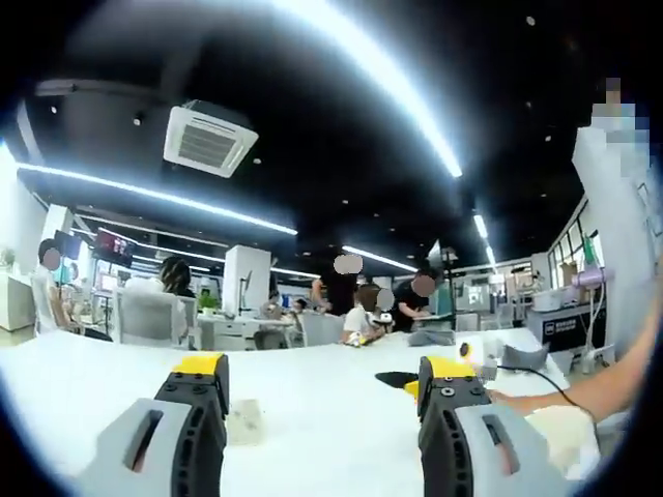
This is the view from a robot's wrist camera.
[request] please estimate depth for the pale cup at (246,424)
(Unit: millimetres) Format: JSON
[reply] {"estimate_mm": 233}
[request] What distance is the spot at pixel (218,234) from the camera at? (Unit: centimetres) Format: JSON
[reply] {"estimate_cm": 487.3}
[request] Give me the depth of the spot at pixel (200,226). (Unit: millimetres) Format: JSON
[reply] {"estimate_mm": 4338}
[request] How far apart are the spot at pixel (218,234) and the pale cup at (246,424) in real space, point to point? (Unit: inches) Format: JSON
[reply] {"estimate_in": 211.6}
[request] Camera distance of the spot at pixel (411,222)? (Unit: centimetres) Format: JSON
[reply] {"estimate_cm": 393.4}
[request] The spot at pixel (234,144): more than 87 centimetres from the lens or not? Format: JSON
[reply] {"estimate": true}
